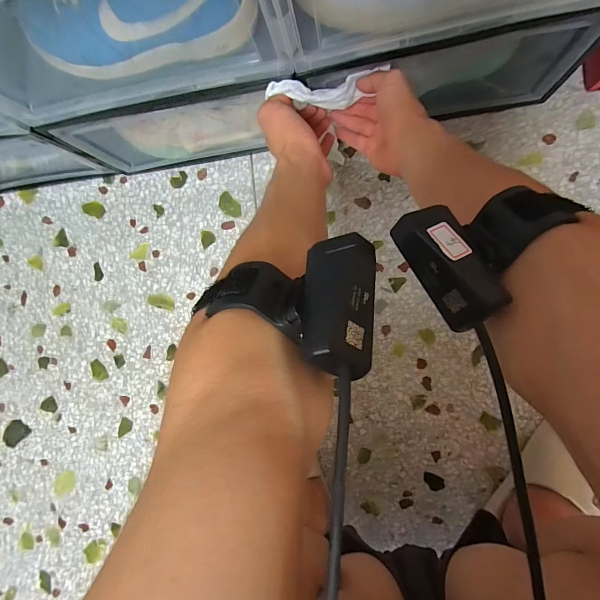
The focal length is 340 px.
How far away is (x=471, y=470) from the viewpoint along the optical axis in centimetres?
52.7

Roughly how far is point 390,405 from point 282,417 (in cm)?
43.5

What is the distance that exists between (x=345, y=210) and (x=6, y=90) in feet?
1.417

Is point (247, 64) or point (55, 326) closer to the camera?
point (247, 64)

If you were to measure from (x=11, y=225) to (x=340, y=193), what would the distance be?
61.7 cm

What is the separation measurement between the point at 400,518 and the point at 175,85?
2.232ft

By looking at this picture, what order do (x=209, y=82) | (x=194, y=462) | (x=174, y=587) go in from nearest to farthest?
(x=174, y=587), (x=194, y=462), (x=209, y=82)

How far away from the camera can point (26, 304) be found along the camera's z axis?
25.47 inches

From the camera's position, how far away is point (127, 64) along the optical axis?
37.8cm

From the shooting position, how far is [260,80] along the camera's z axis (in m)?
0.378

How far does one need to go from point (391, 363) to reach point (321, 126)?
0.360m

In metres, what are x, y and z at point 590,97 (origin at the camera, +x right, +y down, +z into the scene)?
(0.408, -0.283, 0.484)

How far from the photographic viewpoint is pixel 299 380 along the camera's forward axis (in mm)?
166

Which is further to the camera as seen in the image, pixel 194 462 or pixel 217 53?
pixel 217 53

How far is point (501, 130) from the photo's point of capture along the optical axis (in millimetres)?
505

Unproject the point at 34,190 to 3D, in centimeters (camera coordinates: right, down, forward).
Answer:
(-49.3, -20.4, 63.7)

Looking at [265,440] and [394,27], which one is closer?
[265,440]

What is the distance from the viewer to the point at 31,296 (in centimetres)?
64.4

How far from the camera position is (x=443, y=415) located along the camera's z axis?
0.535 m

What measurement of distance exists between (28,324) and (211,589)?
727 millimetres

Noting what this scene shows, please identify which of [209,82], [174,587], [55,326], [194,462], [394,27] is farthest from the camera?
[55,326]

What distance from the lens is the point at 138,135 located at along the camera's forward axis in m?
0.581

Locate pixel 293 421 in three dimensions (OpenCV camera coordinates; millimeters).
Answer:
(-3, 54, 152)
